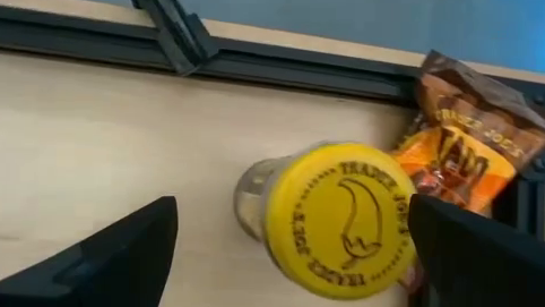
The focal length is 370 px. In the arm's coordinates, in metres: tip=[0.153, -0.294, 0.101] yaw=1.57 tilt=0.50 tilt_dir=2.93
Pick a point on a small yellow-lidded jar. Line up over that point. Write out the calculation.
Small yellow-lidded jar: at (334, 219)
Going straight down, the gripper lands at: (288, 212)
Error right in the image ~ 0.014 m
Error up in the image ~ -0.002 m
Image right, in the arm's axes = (cos(yaw), sin(yaw)) = (cos(1.57), sin(1.57)) = (0.001, 1.000)
Image up, in the arm's axes = (-sin(yaw), cos(yaw)) = (-1.000, 0.001)
Move = error right * image right + error up * image up = 0.014 * (0.001, 1.000) + (-0.002) * (-1.000, 0.001) = (0.002, 0.014) m
Target = tip + move = (0.153, -0.294) + (0.002, 0.014) = (0.155, -0.280) m
Distance to move = sqrt(0.002**2 + 0.014**2) = 0.014 m
Lined up already (within 0.02 m)? 0.014 < 0.02, so yes
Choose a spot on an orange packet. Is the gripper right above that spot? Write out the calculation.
Orange packet: at (465, 143)
Going straight down, the gripper lands at: (288, 212)
Error right in the image ~ 0.113 m
Error up in the image ~ 0.034 m
Image right, in the arm's axes = (cos(yaw), sin(yaw)) = (cos(1.57), sin(1.57)) = (0.001, 1.000)
Image up, in the arm's axes = (-sin(yaw), cos(yaw)) = (-1.000, 0.001)
Move = error right * image right + error up * image up = 0.113 * (0.001, 1.000) + 0.034 * (-1.000, 0.001) = (-0.034, 0.113) m
Target = tip + move = (0.153, -0.294) + (-0.034, 0.113) = (0.119, -0.181) m
Distance to move = sqrt((-0.034)**2 + 0.113**2) = 0.118 m
Lined up (within 0.02 m)? 0.118 >= 0.02, so no
